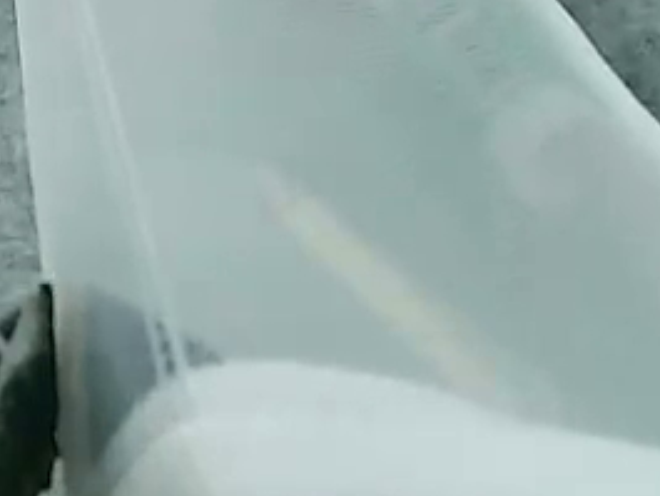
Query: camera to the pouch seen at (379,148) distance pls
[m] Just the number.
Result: 0.267
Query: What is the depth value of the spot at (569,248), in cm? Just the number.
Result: 29.3
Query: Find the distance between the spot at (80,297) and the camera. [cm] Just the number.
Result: 14.0
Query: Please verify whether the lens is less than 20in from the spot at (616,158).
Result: Yes
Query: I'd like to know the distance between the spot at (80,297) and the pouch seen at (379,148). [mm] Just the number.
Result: 138
